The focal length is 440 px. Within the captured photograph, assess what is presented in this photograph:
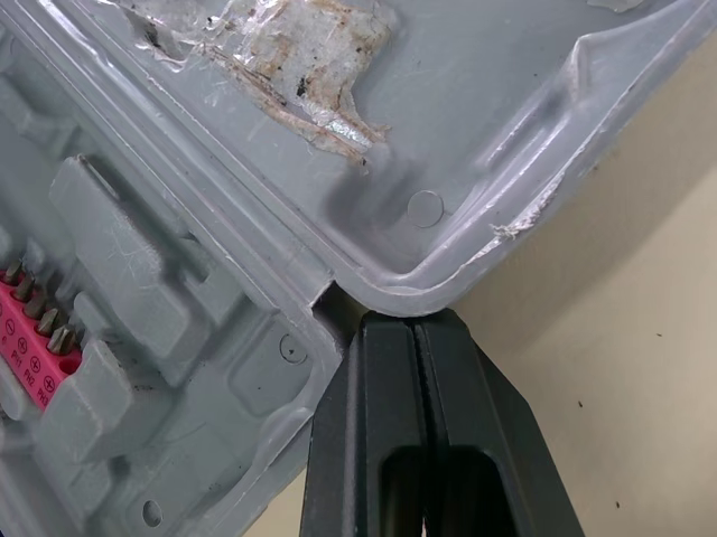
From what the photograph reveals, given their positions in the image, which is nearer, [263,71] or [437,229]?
[437,229]

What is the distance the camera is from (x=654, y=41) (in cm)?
6.8

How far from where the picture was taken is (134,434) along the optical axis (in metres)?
0.114

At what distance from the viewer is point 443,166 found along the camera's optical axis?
0.292 ft

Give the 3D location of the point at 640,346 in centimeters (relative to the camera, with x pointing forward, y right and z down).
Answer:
(8.3, 5.3, 1.5)

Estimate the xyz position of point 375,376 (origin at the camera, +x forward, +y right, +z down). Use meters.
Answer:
(0.069, 0.002, 0.017)

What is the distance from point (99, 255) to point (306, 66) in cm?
7.2

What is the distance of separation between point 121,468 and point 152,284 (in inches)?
2.21

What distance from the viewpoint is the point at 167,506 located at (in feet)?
0.384

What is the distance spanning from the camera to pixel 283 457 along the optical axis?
8.6 centimetres

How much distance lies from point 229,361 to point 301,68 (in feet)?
0.237

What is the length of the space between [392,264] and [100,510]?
11.1 cm

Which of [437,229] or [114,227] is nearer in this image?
[437,229]

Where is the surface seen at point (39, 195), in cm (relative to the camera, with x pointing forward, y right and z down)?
(13.6, -10.0, -2.3)

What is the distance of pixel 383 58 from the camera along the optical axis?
9.7 centimetres

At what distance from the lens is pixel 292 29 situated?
107mm

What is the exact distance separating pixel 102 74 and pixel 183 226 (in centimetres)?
4.8

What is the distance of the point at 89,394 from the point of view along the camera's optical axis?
0.369ft

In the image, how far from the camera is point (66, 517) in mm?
123

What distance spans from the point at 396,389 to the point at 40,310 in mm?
117
